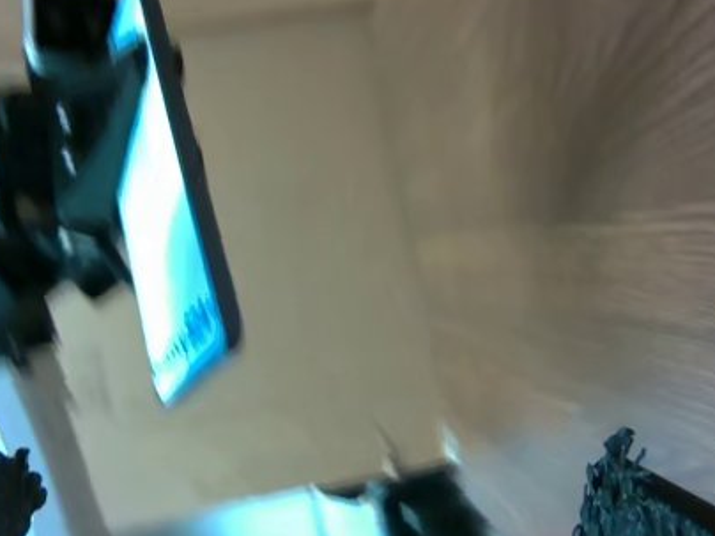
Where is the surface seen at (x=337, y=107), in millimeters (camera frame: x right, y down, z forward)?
(-35, -262, 937)

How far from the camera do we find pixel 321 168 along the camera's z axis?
0.94 m

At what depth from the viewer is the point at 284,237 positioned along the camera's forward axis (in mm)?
935

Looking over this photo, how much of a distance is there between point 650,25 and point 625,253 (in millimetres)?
145

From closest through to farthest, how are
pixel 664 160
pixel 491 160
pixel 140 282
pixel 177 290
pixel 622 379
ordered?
pixel 177 290
pixel 140 282
pixel 664 160
pixel 622 379
pixel 491 160

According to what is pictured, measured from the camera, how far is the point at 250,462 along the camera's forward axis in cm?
93.7

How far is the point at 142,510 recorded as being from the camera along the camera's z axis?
0.91 meters

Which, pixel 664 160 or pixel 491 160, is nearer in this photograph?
pixel 664 160

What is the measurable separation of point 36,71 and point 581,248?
1.269 feet

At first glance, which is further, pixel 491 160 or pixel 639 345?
pixel 491 160

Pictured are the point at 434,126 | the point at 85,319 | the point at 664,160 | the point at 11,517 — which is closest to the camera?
the point at 11,517

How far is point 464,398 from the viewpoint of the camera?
0.81 meters

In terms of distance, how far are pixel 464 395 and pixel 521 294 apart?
0.916ft

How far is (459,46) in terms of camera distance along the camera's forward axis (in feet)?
1.94

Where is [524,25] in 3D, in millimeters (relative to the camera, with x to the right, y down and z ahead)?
(132, -193, 468)

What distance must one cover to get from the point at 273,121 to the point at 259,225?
0.17 m

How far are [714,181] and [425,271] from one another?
0.56 metres

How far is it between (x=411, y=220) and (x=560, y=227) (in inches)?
16.42

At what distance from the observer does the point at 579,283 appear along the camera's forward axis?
46.9cm

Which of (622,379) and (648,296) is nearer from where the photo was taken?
(648,296)

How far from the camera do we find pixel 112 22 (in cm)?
28.7

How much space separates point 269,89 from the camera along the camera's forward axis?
92.1 centimetres

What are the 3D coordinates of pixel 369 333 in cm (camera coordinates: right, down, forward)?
(1.7, 10.8, 95.3)
